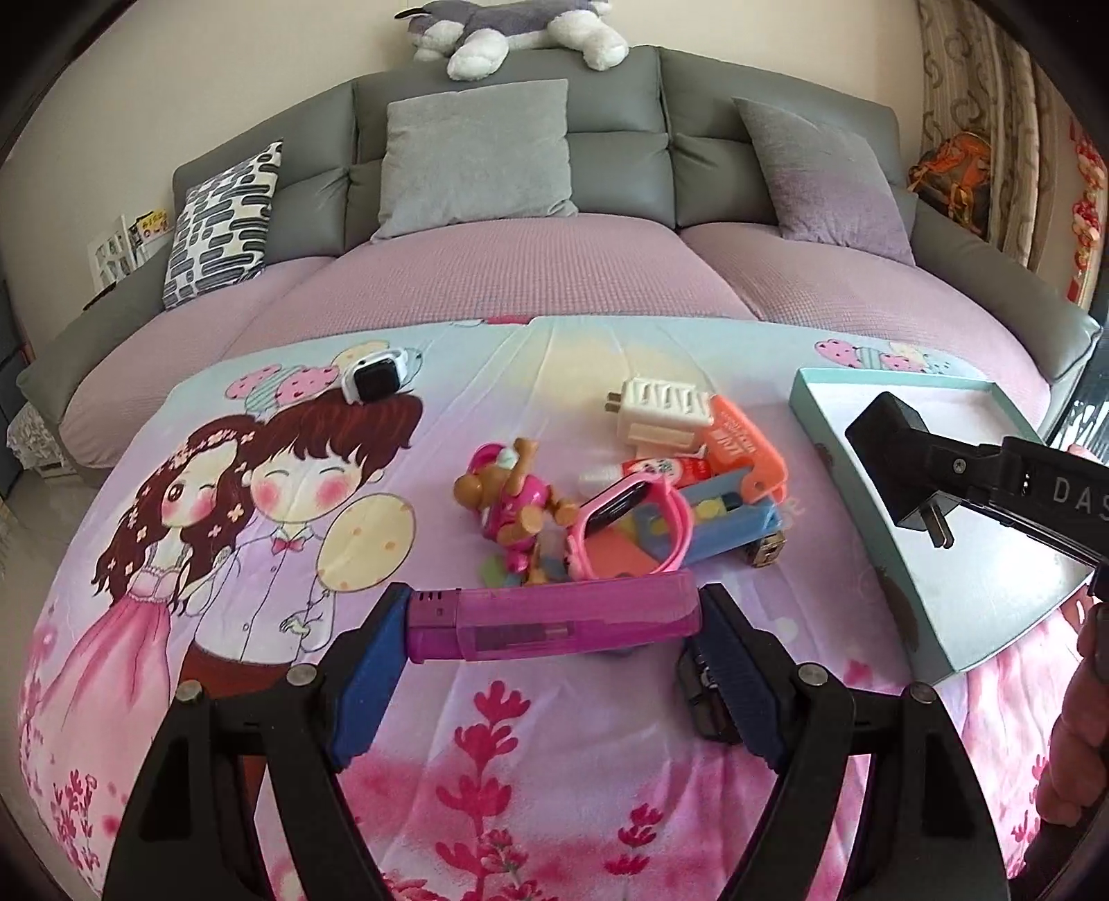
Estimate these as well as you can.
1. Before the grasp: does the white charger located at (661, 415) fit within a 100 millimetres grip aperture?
yes
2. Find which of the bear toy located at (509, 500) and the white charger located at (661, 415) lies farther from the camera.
white charger
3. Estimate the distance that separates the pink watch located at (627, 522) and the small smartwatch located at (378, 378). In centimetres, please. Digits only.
21.9
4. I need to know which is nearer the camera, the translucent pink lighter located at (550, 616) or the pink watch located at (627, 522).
translucent pink lighter
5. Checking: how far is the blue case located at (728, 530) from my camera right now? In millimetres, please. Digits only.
185
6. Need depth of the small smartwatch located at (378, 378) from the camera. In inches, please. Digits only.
11.9
